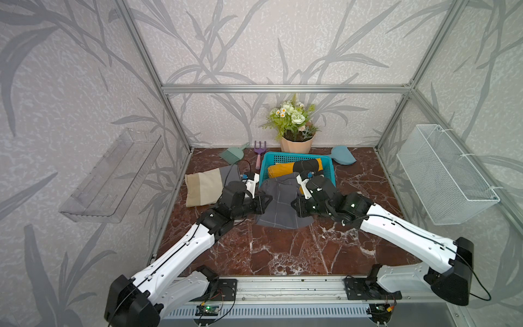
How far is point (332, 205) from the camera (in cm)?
54.0
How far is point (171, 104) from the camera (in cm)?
102.8
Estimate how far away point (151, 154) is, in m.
0.713
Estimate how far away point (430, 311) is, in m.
0.722
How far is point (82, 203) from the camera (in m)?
0.592
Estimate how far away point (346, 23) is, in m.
0.780
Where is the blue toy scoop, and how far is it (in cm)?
(341, 154), 119.1 cm
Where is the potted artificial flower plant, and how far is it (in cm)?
(290, 124), 92.3 cm
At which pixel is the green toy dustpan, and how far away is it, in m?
(232, 156), 1.184 m
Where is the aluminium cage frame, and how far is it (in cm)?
(516, 207), 55.8 cm
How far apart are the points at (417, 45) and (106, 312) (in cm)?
130.8
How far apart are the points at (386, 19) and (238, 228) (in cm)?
105.0
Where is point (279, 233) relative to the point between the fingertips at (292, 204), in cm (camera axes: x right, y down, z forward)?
-4.5, 16.2, 15.2
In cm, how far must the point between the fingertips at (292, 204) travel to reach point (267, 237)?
24.2
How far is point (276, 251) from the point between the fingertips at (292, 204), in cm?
24.7
